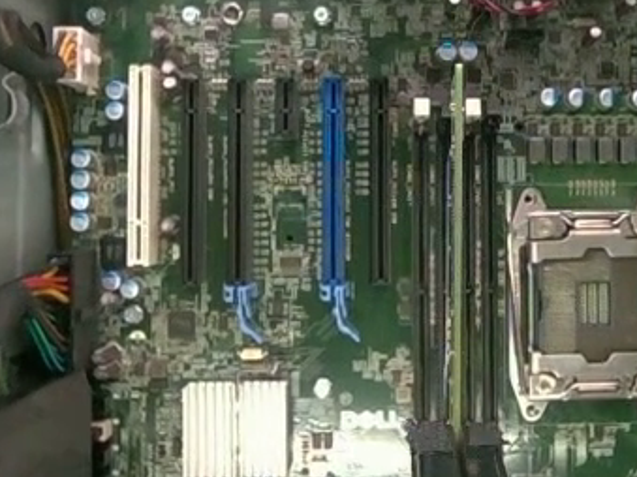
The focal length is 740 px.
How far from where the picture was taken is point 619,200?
1.050ft

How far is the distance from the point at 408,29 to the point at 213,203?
117 millimetres

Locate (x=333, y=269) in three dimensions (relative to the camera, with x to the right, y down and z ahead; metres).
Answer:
(0.007, 0.013, 0.329)

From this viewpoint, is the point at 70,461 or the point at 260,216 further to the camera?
the point at 260,216

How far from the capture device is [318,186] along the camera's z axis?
333mm

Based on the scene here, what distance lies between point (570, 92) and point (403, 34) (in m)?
0.080

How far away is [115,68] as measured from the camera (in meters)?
0.339

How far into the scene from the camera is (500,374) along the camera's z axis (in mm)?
328

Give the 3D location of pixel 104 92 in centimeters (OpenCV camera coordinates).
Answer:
(-9.4, -6.5, 33.9)

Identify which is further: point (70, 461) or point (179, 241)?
point (179, 241)

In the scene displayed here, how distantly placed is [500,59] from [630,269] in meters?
0.111

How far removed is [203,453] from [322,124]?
0.497 feet

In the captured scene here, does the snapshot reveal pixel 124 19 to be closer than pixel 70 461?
No

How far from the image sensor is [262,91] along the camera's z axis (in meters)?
0.333

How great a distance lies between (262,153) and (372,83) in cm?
5.8

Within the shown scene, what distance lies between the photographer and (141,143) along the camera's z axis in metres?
0.326

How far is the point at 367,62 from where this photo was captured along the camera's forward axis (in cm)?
32.8

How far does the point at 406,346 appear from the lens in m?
0.332

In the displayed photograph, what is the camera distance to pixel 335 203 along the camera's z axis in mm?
329

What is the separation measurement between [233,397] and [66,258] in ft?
0.299

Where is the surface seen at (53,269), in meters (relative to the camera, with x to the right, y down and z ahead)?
(-0.106, 0.012, 0.319)
